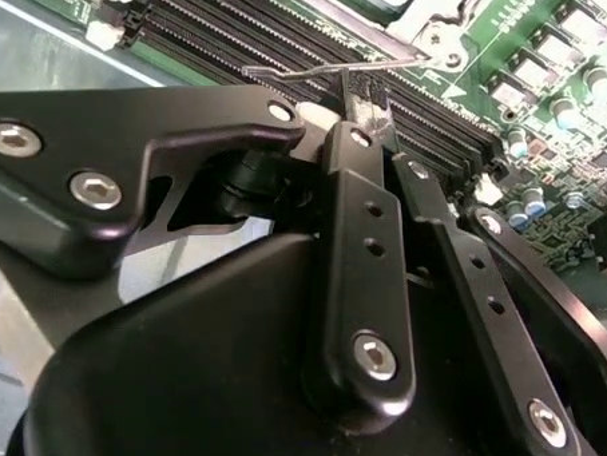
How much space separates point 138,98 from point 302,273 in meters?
0.043

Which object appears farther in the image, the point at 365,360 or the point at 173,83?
the point at 173,83

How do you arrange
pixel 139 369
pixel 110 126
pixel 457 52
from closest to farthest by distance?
pixel 139 369 → pixel 110 126 → pixel 457 52

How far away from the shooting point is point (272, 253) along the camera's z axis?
8.9cm

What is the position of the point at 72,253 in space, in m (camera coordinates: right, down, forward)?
(-0.031, 0.003, 0.071)

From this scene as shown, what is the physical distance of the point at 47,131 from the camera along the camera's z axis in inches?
3.05

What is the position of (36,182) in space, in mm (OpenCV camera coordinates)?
(-35, -6, 70)

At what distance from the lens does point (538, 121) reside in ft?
0.640

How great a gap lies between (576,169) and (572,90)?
0.038m

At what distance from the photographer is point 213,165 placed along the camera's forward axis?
0.112 meters

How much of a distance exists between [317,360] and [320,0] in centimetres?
13.8

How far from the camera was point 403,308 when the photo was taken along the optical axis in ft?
0.265

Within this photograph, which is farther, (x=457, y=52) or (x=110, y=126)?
(x=457, y=52)

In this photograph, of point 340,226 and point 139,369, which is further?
point 340,226

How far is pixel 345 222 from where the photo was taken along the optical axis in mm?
92

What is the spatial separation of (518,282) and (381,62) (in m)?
0.101

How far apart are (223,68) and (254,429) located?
0.157 metres

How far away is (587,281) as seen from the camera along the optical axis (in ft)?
0.775

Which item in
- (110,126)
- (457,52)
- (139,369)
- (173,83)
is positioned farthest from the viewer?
(173,83)

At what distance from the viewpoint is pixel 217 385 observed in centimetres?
6.5

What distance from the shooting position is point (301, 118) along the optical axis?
12.1 centimetres

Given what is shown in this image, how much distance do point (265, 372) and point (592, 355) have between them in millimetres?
70

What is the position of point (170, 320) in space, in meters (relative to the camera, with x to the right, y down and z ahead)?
(-0.017, 0.012, 0.069)
